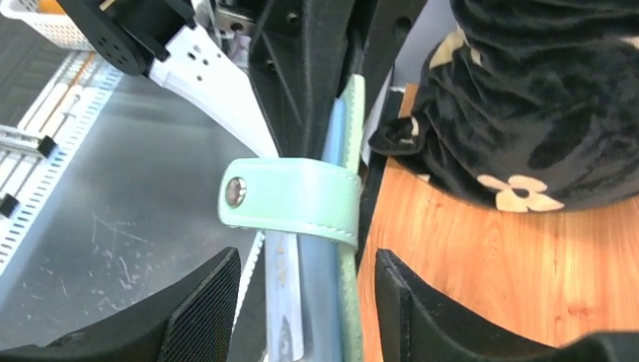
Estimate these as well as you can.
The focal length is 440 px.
The image puts point (394, 334) at a depth of 10.0 cm.
Relative to the camera, point (47, 97) is deeper than point (491, 211) by 16.1 cm.
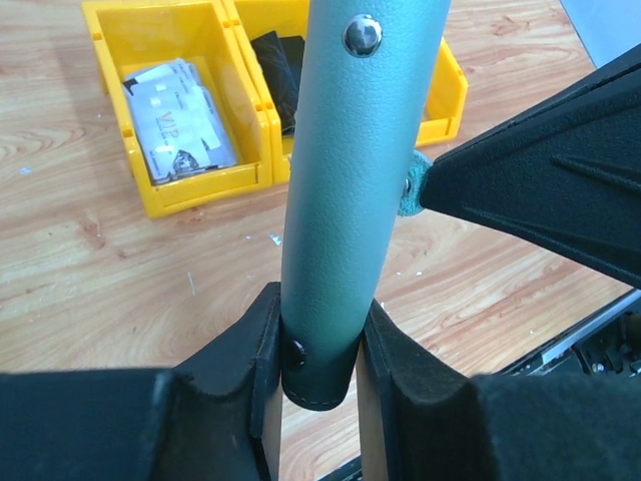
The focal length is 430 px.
The image puts point (574, 345) at a depth of 53.0 cm.
Relative to the camera, point (203, 332) is deeper than point (527, 218) by 27.6 cm.
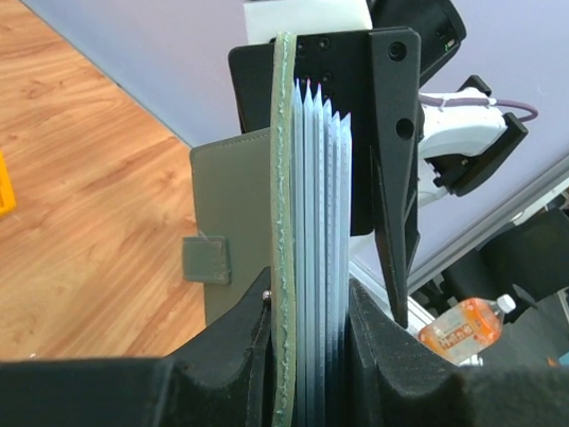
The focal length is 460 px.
The image puts point (372, 75) at a depth of 19.3 cm.
Relative to the camera, point (176, 72) is deeper than point (287, 356) by 81.6 cm.
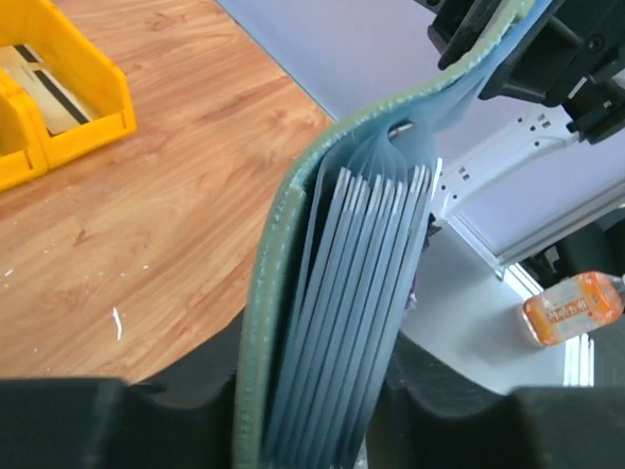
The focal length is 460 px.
The image puts point (125, 263) at a depth of 49.3 cm.
Relative to the camera, point (190, 99) is deeper than point (126, 145) by 10.4 cm.
